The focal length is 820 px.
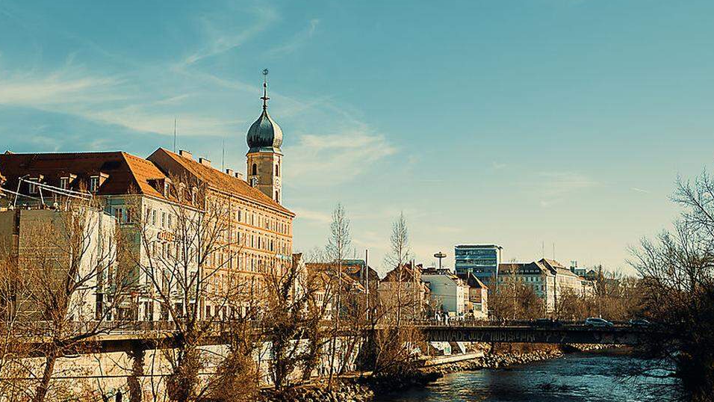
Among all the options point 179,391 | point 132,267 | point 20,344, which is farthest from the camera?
point 132,267

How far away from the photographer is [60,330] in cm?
3605

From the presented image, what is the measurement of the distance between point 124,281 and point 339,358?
1976 cm

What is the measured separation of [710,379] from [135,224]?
39890 millimetres

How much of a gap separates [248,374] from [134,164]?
31.7 m

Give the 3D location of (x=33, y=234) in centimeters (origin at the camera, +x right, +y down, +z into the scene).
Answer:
(-1967, 206, 4904)

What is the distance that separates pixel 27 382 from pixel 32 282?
9568 millimetres

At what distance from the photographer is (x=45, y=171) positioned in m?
68.8

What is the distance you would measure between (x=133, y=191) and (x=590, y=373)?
45.7 meters

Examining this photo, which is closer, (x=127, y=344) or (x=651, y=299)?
(x=127, y=344)

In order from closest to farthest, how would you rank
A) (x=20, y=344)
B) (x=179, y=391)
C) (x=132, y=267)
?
(x=20, y=344)
(x=179, y=391)
(x=132, y=267)

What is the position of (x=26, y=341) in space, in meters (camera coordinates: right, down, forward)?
(-13.64, 5.81, 33.25)

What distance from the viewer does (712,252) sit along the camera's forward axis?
4674 centimetres

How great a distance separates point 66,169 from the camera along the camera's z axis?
229 ft

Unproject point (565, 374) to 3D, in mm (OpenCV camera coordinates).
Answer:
(19554, 16296, 77516)

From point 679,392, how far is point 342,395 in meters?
20.7

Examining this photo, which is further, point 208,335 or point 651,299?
point 651,299

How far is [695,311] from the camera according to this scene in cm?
4425

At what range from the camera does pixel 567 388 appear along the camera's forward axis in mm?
65156

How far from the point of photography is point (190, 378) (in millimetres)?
41511

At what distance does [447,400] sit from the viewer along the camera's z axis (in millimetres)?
57371

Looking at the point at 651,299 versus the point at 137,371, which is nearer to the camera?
the point at 137,371

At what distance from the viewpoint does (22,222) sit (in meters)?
52.0
